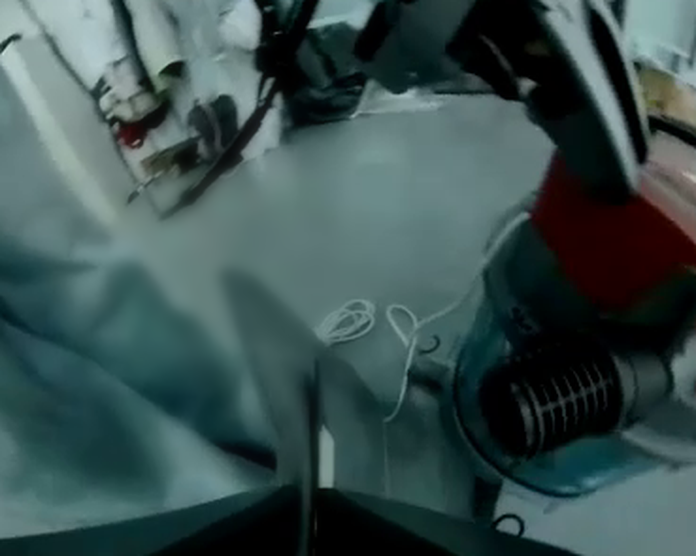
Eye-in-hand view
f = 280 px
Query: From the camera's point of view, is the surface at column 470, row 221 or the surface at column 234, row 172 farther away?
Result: the surface at column 234, row 172
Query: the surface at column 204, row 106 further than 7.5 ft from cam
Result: no
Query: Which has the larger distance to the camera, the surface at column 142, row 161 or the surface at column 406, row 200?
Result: the surface at column 142, row 161
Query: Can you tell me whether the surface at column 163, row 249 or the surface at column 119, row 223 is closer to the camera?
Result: the surface at column 163, row 249
